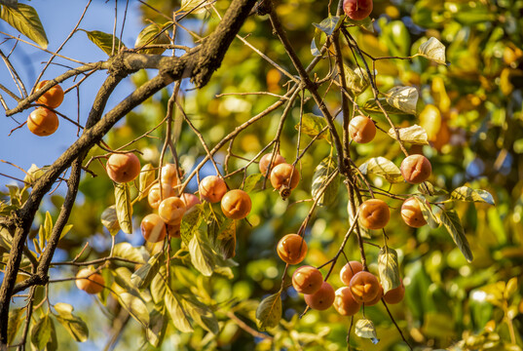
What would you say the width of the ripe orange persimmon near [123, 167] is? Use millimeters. ~59 millimeters
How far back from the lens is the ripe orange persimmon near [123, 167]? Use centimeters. ~137.6 centimeters
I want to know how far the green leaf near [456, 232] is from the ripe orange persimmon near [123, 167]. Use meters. ~0.559 meters
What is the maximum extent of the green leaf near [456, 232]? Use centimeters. ~9.2 centimeters
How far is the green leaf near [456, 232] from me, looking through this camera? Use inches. ~52.7 inches
